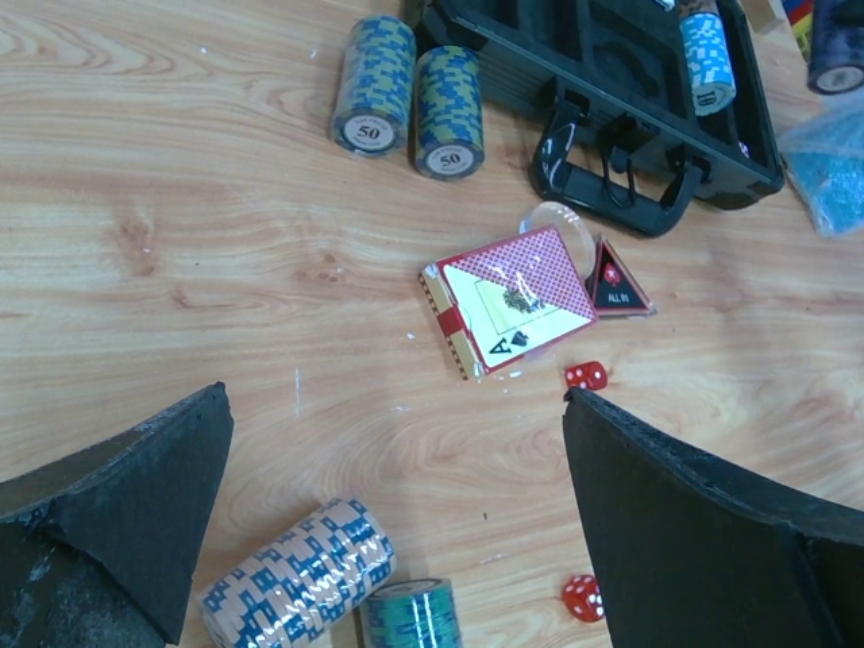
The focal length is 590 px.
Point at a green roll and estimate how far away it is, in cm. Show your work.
Position in the image: (412, 614)
Edges: (361, 612), (456, 612)
Size in pixels = 456 - 361 = 95 px
Physical size ≈ 3.9 cm
Distance from the camera = focal length · physical size / size in pixels = 590 · 3.9 / 95 = 24.2 cm
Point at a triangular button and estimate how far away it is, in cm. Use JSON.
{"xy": [617, 286], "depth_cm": 39.4}
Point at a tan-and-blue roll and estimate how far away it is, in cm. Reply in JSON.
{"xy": [296, 574], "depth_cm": 21.0}
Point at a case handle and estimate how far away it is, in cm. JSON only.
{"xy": [617, 189], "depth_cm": 40.4}
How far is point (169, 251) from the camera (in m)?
0.262
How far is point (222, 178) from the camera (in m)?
0.285
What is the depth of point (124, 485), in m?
0.091
